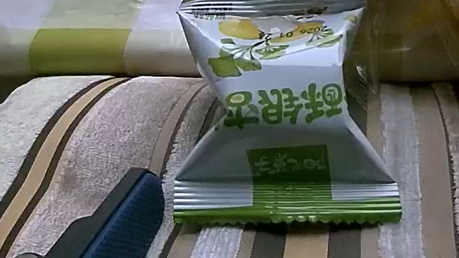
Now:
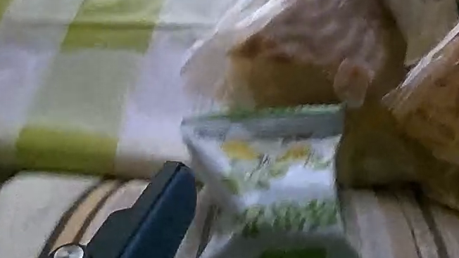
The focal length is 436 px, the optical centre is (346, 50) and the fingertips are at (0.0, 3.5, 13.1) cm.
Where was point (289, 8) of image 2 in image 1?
out of view
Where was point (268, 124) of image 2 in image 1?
out of view
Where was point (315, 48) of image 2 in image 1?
out of view
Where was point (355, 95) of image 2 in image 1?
out of view
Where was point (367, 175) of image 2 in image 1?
[402, 68]
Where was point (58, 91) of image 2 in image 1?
out of view
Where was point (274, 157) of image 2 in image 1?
[278, 34]
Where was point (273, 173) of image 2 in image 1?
[271, 51]
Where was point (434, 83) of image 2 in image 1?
out of view
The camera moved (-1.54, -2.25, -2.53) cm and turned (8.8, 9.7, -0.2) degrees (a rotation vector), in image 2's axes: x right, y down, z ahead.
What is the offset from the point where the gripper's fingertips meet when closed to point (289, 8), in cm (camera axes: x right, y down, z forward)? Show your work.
Match in image 1: out of view, so can't triangulate
Depth: about 17.1 cm
Right of the camera = (x - centre x) * depth / focal length = (289 - 346) * 17.1 / 436 = -2.2 cm
Down from the camera = (y - centre y) * depth / focal length = (8 - 50) * 17.1 / 436 = -1.6 cm
From the fingertips = (right, down, depth) - fingertips = (-2.2, -1.6, 17.1) - (0.0, 3.5, 13.1) = (-2.2, -5.1, 4.0) cm
Is that point where the fingertips would close? no
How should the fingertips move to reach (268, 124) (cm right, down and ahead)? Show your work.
Match in image 1: out of view, so can't triangulate
Depth: about 15.2 cm
Right of the camera = (x - centre x) * depth / focal length = (268 - 346) * 15.2 / 436 = -2.7 cm
Down from the camera = (y - centre y) * depth / focal length = (124 - 50) * 15.2 / 436 = 2.6 cm
From the fingertips = (right, down, depth) - fingertips = (-2.7, 2.6, 15.2) - (0.0, 3.5, 13.1) = (-2.7, -0.9, 2.1) cm
Is that point where the fingertips would close? no
